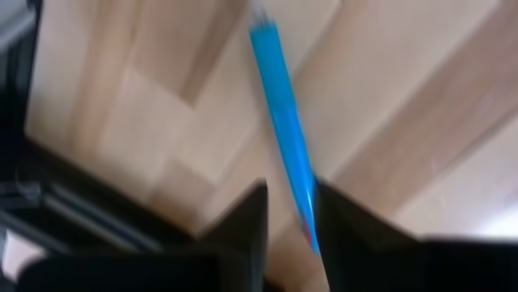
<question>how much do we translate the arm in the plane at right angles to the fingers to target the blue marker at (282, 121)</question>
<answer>left 0.2cm and up 2.1cm</answer>
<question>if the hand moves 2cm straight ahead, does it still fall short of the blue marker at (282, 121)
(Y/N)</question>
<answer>Y</answer>
